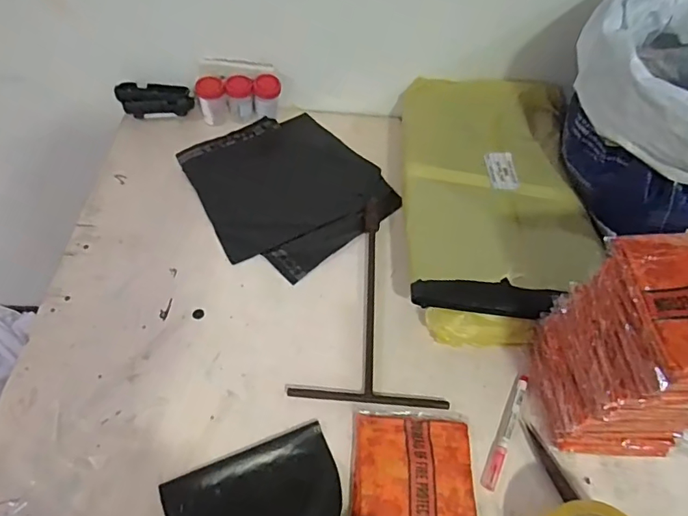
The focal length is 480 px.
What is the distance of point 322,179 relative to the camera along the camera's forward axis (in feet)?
2.477

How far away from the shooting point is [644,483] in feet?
1.737

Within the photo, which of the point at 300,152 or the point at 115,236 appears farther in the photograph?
the point at 300,152

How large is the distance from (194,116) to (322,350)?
471mm

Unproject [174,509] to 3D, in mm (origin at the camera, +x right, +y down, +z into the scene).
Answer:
(-165, 246, 472)

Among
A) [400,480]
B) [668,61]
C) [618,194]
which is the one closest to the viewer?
[400,480]

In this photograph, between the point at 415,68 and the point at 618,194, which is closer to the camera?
the point at 618,194

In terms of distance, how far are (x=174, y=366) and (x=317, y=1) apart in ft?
2.040

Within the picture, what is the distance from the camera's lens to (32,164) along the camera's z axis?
1551 mm

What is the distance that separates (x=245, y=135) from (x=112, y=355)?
0.406 m

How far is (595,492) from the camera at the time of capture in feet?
1.693

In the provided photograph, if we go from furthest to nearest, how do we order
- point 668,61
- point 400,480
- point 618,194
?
point 668,61
point 618,194
point 400,480

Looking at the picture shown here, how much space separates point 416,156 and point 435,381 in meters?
0.336

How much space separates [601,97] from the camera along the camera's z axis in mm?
562

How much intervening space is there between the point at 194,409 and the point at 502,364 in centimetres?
36.7

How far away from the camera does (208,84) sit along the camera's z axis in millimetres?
775

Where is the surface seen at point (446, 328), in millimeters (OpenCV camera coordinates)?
(127, 88, 602)

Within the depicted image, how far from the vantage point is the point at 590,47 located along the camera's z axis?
57.5 centimetres

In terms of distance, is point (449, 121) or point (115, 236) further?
point (449, 121)

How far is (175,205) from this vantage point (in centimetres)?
70.3

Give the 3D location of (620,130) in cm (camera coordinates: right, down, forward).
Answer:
(32.0, -14.8, 56.1)

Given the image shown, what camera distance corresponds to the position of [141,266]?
2.089 ft

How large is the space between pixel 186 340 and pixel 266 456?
171 mm
